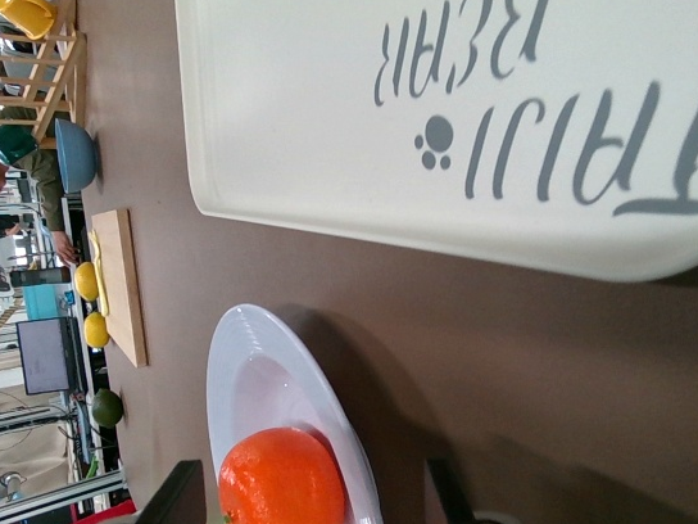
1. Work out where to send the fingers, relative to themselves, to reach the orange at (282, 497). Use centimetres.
left: 2.0, down: 4.7, forward: 7.1
